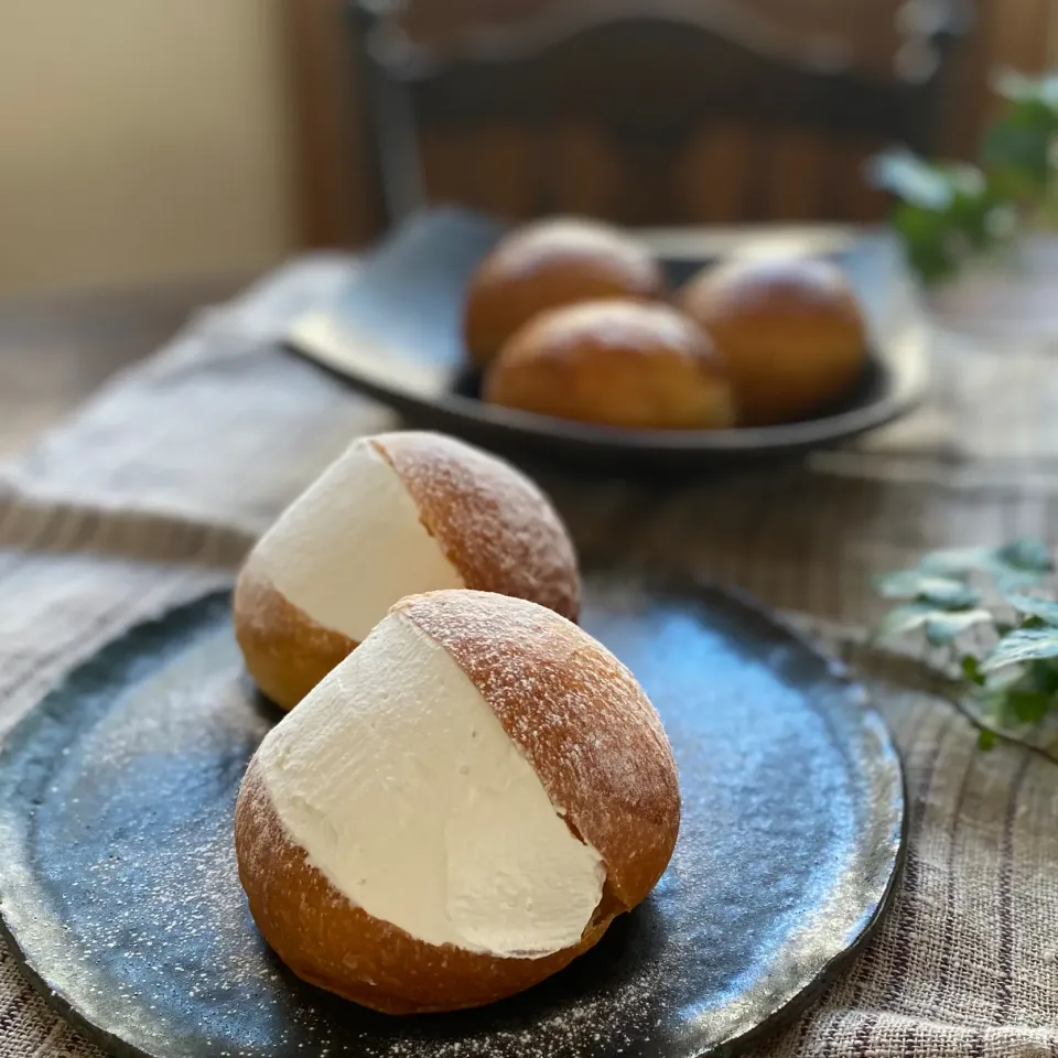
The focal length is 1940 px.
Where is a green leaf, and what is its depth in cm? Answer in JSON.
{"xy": [928, 589], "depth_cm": 48.9}
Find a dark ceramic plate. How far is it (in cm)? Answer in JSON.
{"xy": [443, 395], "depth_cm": 66.7}
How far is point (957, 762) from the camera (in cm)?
47.0
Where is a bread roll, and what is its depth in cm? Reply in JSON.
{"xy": [456, 806], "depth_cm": 36.6}
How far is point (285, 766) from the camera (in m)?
0.384
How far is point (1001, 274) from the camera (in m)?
0.909
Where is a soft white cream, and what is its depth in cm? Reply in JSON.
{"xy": [428, 802], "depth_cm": 36.6}
